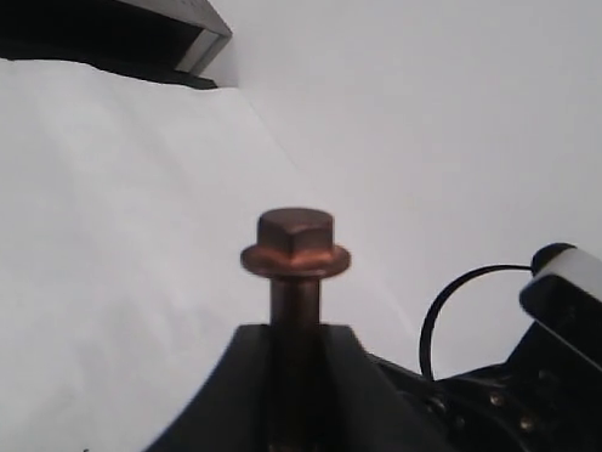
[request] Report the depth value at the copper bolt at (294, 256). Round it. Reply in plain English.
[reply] Looks like 11 centimeters.
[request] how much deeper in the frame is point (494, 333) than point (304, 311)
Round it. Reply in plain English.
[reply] About 64 centimeters further away.
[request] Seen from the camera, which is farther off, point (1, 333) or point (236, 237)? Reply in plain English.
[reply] Point (236, 237), by depth.
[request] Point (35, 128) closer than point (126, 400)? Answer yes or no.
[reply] no
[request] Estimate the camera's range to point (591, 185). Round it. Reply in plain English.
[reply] Point (591, 185) sits about 67 centimeters away.
